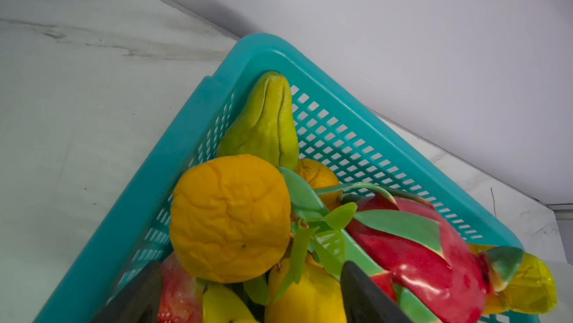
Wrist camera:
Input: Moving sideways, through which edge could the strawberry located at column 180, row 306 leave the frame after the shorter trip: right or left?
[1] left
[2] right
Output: [1]
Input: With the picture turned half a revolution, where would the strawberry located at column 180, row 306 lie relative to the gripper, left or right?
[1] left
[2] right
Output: [2]
